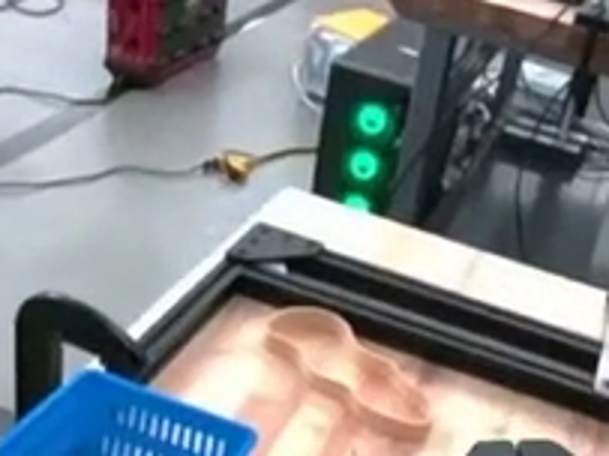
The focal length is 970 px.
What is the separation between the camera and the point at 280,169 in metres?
2.88

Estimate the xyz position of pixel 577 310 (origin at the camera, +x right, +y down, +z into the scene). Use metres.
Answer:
(0.228, 0.068, 0.789)

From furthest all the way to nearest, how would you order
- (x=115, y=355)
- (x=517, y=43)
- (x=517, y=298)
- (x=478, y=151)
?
(x=478, y=151) → (x=517, y=43) → (x=517, y=298) → (x=115, y=355)

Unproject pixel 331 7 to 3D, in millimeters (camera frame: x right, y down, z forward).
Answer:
(130, -918, 4206)

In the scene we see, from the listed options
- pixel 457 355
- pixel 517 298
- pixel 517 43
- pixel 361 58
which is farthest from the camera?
pixel 361 58

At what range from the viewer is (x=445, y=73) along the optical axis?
209.7cm

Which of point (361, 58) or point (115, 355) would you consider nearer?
point (115, 355)

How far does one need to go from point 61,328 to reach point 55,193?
2.00 meters

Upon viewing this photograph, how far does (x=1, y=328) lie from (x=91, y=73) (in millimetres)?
1398

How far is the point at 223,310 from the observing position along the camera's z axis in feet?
2.41

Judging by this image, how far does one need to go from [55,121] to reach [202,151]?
1.414 ft

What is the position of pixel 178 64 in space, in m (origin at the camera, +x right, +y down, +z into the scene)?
(-0.404, -0.536, 3.388)

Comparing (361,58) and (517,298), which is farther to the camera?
(361,58)

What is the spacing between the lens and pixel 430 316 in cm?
75.5

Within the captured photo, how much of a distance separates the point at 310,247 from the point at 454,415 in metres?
0.20

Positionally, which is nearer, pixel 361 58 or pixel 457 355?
pixel 457 355

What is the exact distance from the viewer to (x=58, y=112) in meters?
3.00

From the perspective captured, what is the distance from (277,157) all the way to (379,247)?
6.883 feet

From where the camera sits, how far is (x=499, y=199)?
8.865 ft

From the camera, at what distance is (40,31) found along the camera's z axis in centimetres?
354.7

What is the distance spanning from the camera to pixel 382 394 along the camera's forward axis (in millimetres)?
673

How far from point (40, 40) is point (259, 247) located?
287.7 cm

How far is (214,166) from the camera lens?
283.8 centimetres
